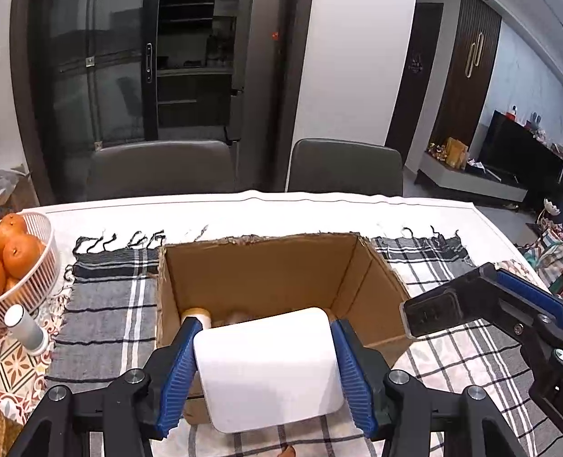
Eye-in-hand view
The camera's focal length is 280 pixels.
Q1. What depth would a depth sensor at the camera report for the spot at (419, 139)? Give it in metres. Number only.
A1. 2.68

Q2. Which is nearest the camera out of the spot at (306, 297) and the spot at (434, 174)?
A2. spot at (306, 297)

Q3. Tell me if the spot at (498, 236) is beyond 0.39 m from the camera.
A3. yes

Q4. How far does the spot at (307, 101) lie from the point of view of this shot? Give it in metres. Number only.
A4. 1.35

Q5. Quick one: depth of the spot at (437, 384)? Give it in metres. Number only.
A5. 0.32

